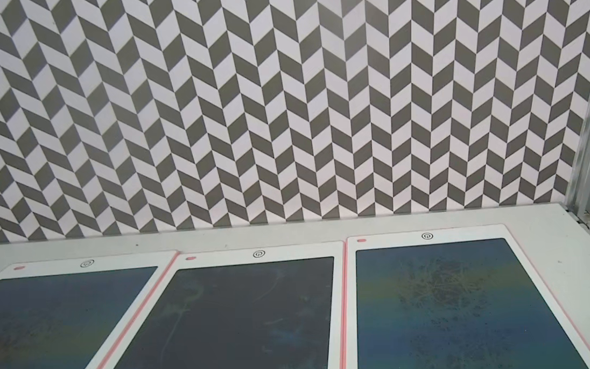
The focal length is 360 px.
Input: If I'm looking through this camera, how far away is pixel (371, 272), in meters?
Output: 0.344m.
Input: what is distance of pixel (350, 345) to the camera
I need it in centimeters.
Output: 26.5cm.
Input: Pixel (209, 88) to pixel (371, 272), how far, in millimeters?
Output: 251mm.
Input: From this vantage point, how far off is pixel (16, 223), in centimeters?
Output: 50.6cm.
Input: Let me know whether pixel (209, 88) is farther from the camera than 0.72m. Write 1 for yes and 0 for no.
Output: 0
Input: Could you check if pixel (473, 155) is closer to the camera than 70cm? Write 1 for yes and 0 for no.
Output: 1
